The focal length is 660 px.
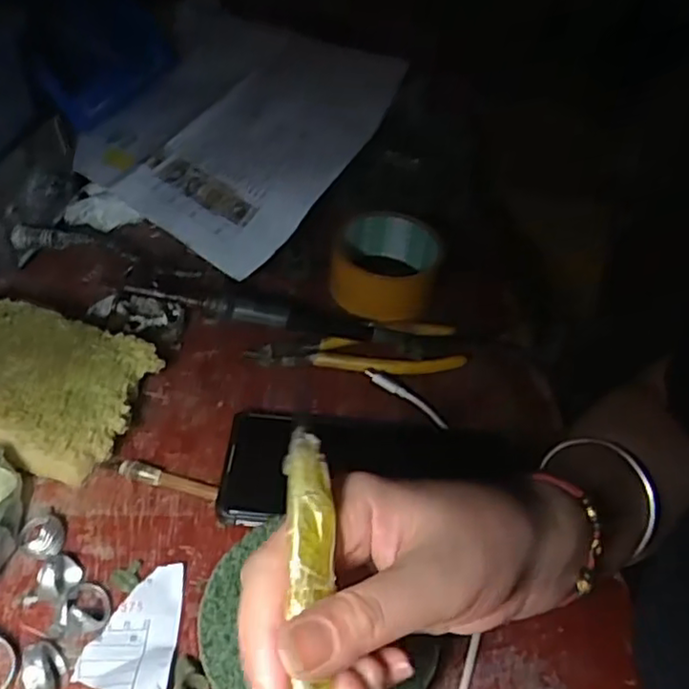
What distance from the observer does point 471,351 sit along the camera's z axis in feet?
1.605

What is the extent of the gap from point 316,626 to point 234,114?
479mm

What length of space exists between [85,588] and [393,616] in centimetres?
19.0

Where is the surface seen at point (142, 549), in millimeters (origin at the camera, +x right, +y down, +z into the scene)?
(-108, 109, 352)

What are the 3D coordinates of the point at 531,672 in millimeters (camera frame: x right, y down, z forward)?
(91, 159, 321)

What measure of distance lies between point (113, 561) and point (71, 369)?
116 mm

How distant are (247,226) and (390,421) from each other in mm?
187

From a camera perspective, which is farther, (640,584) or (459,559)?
(640,584)

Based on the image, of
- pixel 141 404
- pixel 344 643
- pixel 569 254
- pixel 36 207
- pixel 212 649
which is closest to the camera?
pixel 344 643

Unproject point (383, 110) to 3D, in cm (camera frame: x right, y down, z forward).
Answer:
(3.0, -18.0, 50.8)

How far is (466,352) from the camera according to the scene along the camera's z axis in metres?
0.485

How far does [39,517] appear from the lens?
1.175ft

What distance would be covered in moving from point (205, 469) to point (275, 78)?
351mm

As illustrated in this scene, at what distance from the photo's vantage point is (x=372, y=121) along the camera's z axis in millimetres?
512

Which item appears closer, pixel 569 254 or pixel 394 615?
pixel 394 615

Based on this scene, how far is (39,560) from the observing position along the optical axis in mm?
340

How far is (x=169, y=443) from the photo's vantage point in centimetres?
40.7

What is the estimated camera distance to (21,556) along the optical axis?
0.339m

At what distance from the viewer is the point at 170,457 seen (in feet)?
1.306

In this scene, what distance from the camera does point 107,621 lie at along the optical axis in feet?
1.049

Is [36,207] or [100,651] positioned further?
[36,207]

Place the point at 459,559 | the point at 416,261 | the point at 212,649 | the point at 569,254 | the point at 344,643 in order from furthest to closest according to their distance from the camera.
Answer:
1. the point at 569,254
2. the point at 416,261
3. the point at 212,649
4. the point at 459,559
5. the point at 344,643

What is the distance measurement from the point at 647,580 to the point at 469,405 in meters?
0.163
